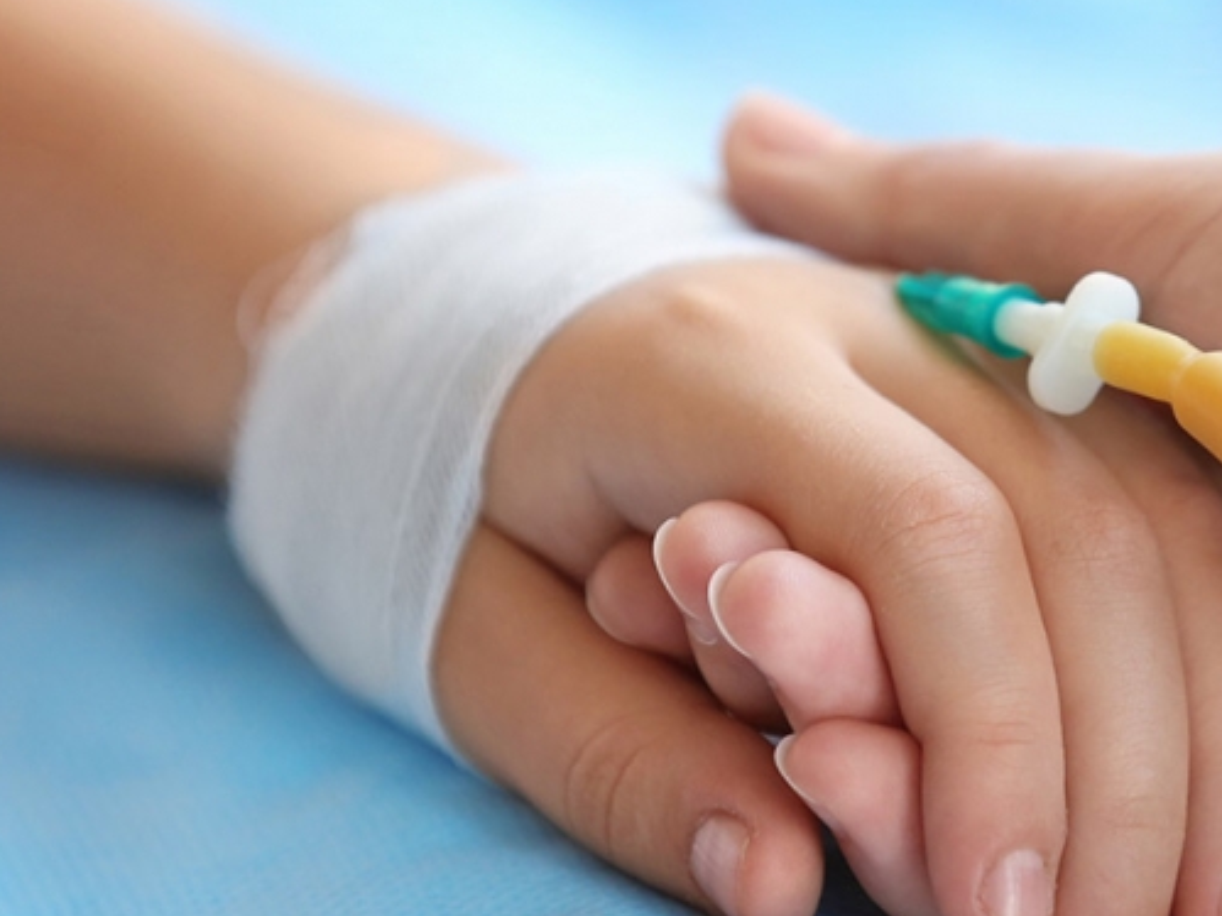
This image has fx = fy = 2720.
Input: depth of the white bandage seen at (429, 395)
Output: 30.6 centimeters
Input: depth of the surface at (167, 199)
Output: 36.2 centimeters
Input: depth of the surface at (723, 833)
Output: 26.1 centimeters
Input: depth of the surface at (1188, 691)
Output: 26.7 centimeters
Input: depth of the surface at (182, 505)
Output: 37.7 centimeters
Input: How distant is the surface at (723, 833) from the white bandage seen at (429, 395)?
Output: 7.2 centimeters
